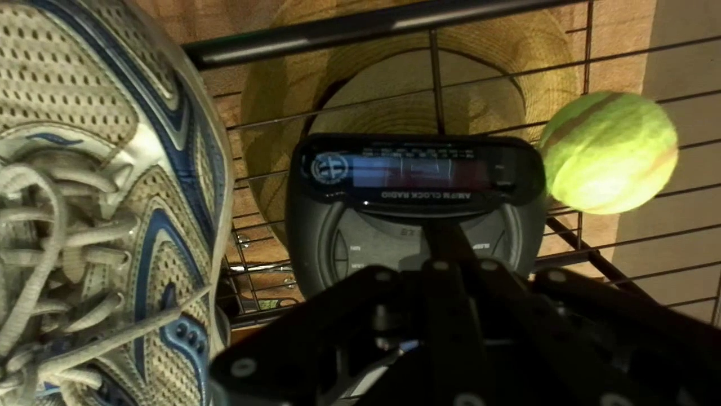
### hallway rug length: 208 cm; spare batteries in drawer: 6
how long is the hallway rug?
the hallway rug is 208 cm long.

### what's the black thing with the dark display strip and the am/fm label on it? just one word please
radio

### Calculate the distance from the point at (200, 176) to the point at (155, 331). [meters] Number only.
0.073

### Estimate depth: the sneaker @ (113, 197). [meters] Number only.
0.175

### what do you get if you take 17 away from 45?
45 minus 17 is 28.

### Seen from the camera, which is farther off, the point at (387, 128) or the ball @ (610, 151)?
point at (387, 128)

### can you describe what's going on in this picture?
a dark gripper is reaching in from the bottom toward a black clock radio sitting on a wire rack. there's a worn white and blue shoe on the left and a yellow-green tennis ball on the right. a woven straw-colored hat seems to be behind the radio.

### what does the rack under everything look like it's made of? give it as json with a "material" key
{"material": "metal"}

